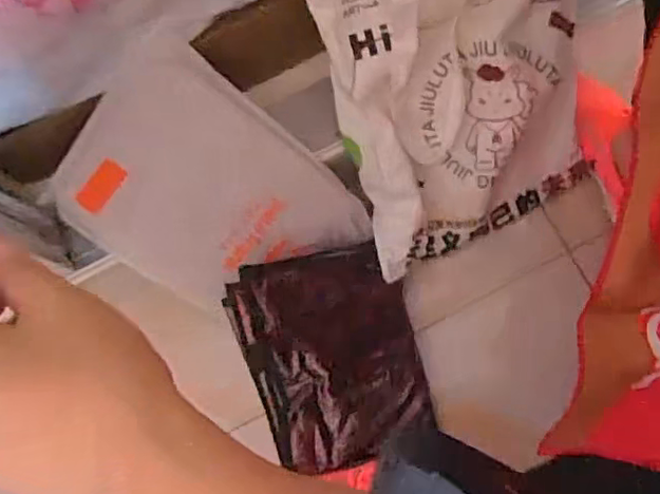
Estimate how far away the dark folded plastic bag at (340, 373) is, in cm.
70.0
